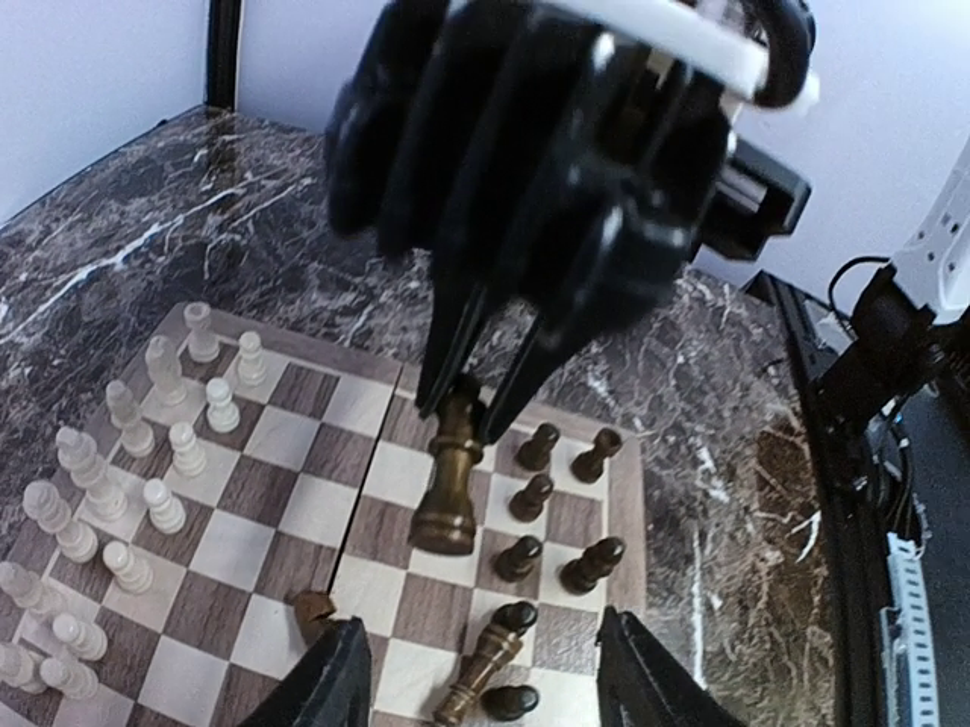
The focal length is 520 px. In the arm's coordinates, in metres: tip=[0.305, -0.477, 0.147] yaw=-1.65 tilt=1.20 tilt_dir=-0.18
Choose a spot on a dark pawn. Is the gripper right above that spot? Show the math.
Dark pawn: at (503, 703)
Spot straight below the gripper: (412, 702)
Offset right in the image ≈ 0.031 m
Offset up in the image ≈ -0.002 m
Image right, in the arm's axes = (cos(yaw), sin(yaw)) = (cos(-1.65), sin(-1.65)) = (-0.079, -0.997)
Image up, in the arm's axes = (-sin(yaw), cos(yaw)) = (0.997, -0.079)
Move = offset right × image right + offset up × image up = 0.031 × (-0.079, -0.997) + (-0.002) × (0.997, -0.079) = (-0.004, -0.031) m
New position = tip + move = (0.305, -0.477) + (-0.004, -0.031) = (0.301, -0.508) m
Length of the move = √((-0.004)² + (-0.031)²) = 0.031 m
Lined up (within 0.02 m)? 0.031 ≥ 0.02, so no
